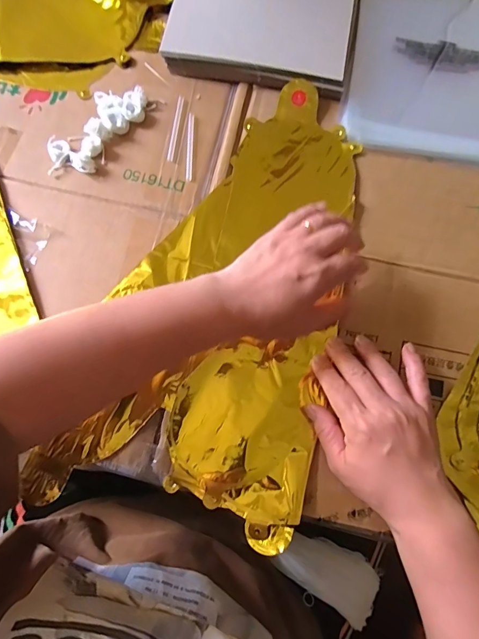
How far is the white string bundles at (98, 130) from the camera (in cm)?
39.7
